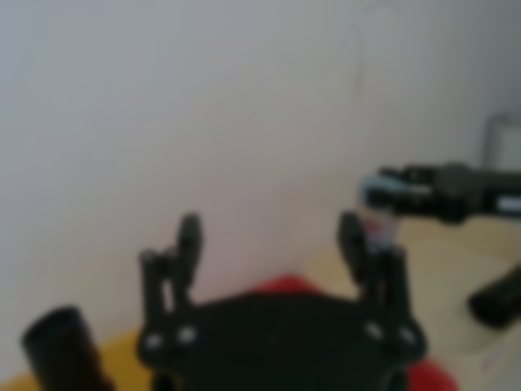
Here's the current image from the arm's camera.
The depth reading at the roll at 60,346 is 0.241 meters.
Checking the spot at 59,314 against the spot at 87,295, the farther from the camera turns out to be the spot at 87,295.
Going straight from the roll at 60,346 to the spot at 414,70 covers 0.636 meters.
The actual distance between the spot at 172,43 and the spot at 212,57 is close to 0.050 meters.
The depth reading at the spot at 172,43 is 0.371 meters.
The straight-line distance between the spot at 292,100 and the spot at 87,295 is 0.380 meters.
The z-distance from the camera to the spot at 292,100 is 0.470 meters.
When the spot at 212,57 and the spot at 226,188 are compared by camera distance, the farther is the spot at 226,188.
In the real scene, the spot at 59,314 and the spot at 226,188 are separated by 0.253 meters, point to point.
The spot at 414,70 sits 0.573 meters from the camera.
